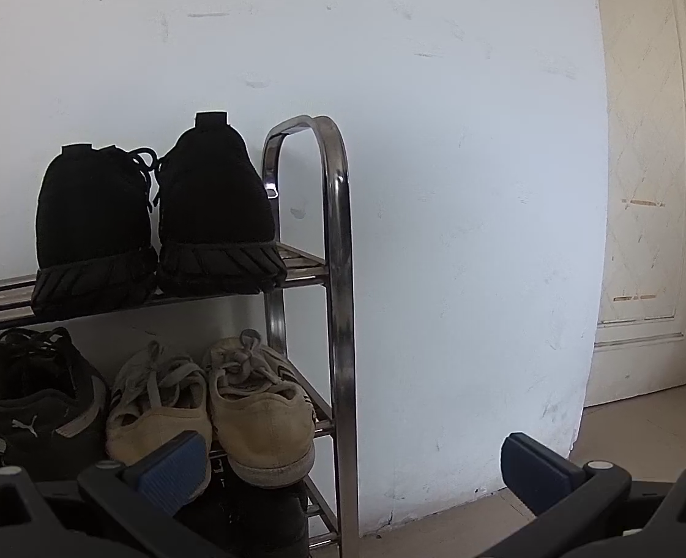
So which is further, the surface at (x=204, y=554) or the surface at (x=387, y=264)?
The surface at (x=387, y=264)
